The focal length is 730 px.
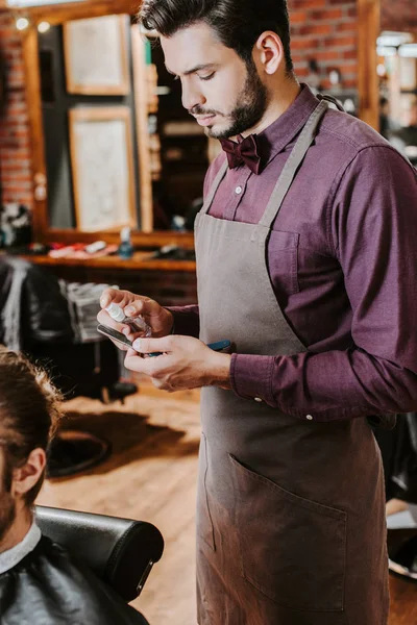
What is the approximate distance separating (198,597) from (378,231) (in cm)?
100

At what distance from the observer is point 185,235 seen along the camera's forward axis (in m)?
4.59

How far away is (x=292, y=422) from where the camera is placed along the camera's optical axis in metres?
1.44

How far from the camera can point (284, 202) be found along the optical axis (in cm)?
135

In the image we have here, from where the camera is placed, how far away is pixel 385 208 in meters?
1.20

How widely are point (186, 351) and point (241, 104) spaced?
0.47 meters

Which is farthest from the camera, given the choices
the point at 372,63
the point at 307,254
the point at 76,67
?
the point at 76,67

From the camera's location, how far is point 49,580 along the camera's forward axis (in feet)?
4.42

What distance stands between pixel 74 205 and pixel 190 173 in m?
0.90

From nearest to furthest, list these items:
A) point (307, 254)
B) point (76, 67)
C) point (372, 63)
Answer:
point (307, 254)
point (372, 63)
point (76, 67)

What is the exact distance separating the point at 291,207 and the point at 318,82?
318cm

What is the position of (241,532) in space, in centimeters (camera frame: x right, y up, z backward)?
(7, -46, -151)

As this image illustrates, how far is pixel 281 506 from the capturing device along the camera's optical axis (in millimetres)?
1438

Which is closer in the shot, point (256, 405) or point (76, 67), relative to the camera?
point (256, 405)

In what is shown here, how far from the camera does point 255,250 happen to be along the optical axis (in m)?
1.37

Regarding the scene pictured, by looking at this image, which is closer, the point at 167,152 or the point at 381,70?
the point at 381,70

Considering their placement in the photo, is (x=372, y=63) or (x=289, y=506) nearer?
(x=289, y=506)

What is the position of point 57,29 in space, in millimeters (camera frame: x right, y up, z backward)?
(-1035, 1944, -4996)

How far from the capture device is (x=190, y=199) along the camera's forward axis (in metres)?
5.41

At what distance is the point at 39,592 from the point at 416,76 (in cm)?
538

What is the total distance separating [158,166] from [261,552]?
4.48 metres

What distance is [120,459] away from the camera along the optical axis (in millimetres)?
3883

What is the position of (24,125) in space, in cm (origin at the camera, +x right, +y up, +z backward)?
(-132, 134, -520)
